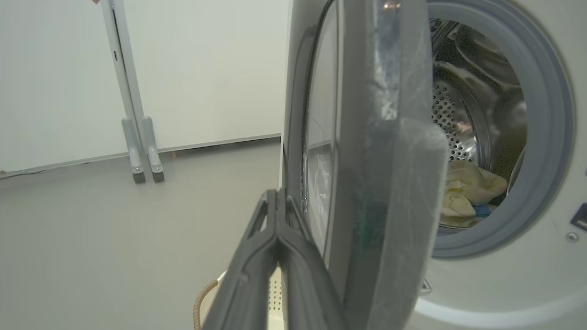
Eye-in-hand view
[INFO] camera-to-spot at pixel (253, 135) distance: 60.1 in.
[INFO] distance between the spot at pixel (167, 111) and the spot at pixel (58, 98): 16.3 in.
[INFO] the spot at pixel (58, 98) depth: 38.6 in.
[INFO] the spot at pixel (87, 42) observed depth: 37.1 in.
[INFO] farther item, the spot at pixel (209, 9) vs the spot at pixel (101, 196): The spot at pixel (209, 9).
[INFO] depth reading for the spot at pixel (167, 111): 48.3 in.
